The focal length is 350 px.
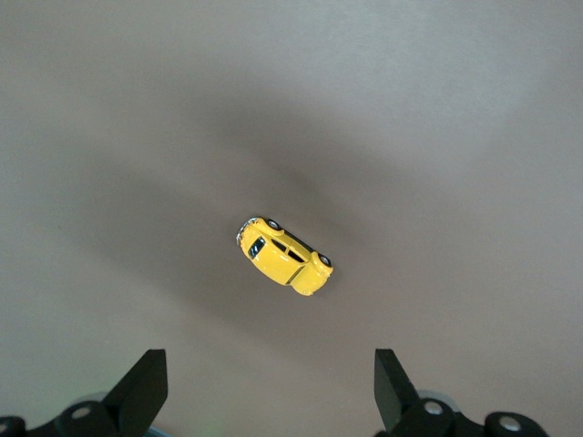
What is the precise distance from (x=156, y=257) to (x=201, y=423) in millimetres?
286

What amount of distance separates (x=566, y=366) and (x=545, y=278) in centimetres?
13.0

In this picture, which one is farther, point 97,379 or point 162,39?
point 97,379

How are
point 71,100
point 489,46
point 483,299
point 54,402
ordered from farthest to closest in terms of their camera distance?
point 54,402 > point 483,299 > point 71,100 > point 489,46

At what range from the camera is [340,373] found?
45.9cm

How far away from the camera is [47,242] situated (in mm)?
430

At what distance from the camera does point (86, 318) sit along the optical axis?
0.472 meters

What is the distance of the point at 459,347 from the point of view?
0.422 metres

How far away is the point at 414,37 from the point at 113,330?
495 millimetres

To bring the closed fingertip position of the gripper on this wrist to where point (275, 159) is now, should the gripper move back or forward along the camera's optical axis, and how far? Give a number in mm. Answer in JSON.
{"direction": "forward", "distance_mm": 194}

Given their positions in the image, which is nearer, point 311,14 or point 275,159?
point 311,14

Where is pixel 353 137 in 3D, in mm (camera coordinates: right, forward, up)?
(58, 342, 82)

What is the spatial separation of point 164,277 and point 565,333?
18.60 inches

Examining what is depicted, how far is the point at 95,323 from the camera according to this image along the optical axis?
18.66 inches

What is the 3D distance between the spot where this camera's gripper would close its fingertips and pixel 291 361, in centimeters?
32.0

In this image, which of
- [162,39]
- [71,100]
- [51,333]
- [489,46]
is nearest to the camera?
[489,46]

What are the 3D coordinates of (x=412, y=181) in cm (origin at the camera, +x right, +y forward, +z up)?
(11.8, 35.2, 4.1)

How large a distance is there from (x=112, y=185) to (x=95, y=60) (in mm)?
127

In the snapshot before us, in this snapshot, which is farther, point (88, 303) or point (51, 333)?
point (51, 333)

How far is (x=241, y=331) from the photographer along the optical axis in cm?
45.0

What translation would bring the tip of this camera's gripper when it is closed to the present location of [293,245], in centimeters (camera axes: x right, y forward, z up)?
(1.0, 21.0, 3.8)

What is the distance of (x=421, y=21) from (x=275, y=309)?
0.334 m

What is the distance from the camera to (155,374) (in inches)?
5.43

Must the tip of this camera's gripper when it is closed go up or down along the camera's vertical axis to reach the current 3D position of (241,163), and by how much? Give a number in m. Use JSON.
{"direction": "up", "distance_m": 0.123}

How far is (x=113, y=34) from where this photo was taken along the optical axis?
329 millimetres

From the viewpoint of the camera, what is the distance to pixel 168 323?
45.8 cm

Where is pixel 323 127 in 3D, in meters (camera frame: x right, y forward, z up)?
(0.029, 0.341, 0.092)
